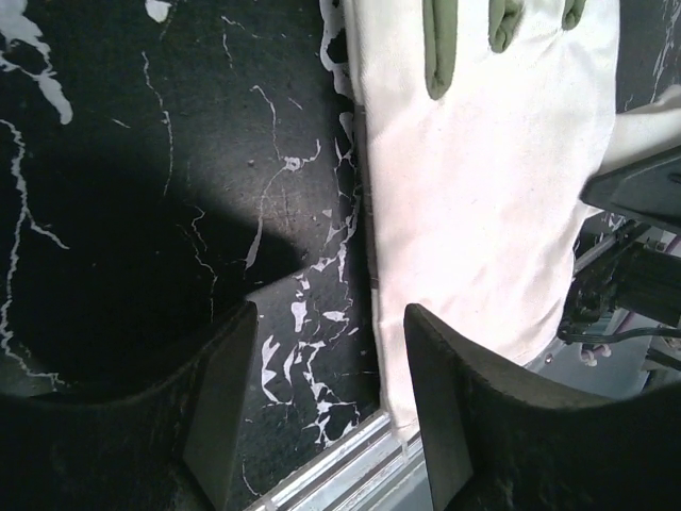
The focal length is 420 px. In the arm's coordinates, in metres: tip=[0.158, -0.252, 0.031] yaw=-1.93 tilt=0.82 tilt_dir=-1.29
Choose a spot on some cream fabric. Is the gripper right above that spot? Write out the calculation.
Cream fabric: at (481, 169)
Going straight down, the gripper lands at: (296, 290)
Error right in the picture ≈ 0.084 m
Error up in the picture ≈ 0.039 m
Picture right, in the arm's axes = (cos(yaw), sin(yaw)) = (cos(-1.93), sin(-1.93)) = (-0.352, -0.936)
Picture up, in the arm's axes = (-sin(yaw), cos(yaw)) = (0.936, -0.352)
Move = error right · picture right + error up · picture up = 0.084 · (-0.352, -0.936) + 0.039 · (0.936, -0.352) = (0.007, -0.092) m
Goal = tip + move = (0.158, -0.252) + (0.007, -0.092) = (0.165, -0.344) m
Distance to move = √(0.007² + (-0.092)²) = 0.092 m
Lined up (within 0.02 m)? 0.092 ≥ 0.02, so no
